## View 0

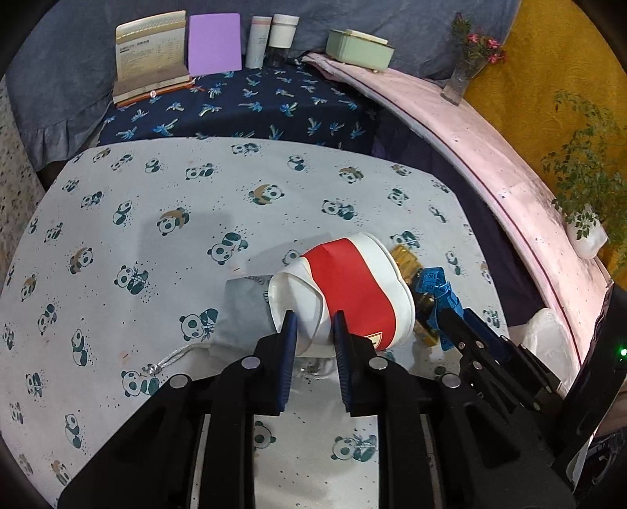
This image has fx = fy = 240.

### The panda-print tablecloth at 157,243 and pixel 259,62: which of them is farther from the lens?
pixel 259,62

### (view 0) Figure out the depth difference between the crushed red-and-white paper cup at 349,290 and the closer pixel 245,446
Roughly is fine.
roughly 90 mm

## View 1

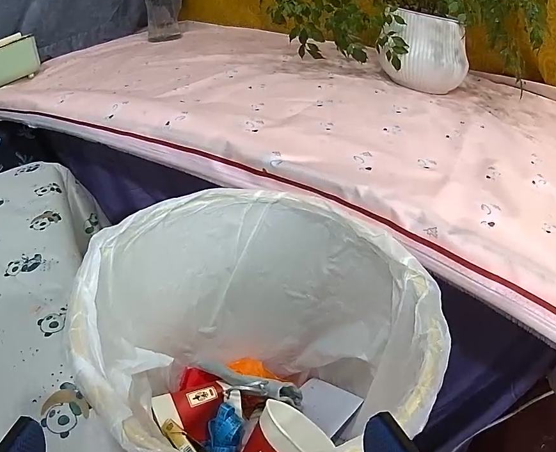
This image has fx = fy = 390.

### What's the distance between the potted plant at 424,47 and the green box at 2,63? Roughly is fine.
roughly 881 mm

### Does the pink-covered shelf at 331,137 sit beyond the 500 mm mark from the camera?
no

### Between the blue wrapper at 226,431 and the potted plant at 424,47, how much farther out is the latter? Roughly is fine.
roughly 232 mm

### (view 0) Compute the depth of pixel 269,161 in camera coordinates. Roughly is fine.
roughly 275 mm

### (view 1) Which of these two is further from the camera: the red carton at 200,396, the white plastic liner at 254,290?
the white plastic liner

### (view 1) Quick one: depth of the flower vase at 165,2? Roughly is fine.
roughly 980 mm

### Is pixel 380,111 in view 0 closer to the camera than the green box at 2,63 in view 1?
yes

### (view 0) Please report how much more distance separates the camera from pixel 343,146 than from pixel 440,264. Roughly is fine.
roughly 394 mm

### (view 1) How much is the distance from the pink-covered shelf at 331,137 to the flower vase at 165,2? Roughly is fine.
roughly 874 mm

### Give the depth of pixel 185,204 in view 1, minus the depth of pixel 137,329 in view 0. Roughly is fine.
182 mm

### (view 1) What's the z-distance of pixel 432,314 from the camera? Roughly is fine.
roughly 236 mm

